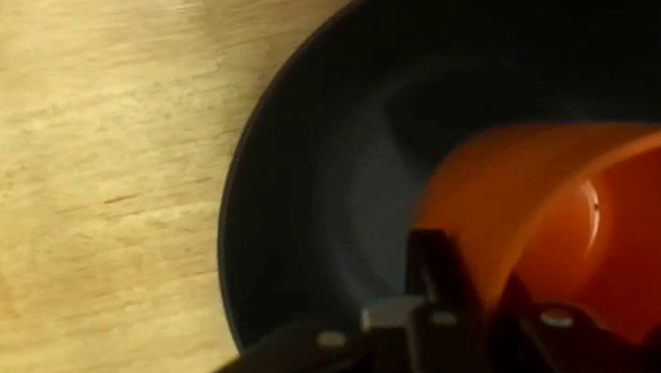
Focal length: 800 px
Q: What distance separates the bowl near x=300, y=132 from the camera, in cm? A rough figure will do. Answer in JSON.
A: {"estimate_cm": 26}
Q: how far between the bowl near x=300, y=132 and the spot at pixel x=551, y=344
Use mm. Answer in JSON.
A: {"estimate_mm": 151}
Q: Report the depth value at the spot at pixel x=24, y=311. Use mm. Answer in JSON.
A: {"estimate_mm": 307}
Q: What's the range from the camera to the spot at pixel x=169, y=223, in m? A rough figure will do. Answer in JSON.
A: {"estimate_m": 0.30}
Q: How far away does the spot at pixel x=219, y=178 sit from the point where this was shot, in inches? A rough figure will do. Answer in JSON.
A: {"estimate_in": 12}
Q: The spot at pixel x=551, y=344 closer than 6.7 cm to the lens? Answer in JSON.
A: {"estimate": false}
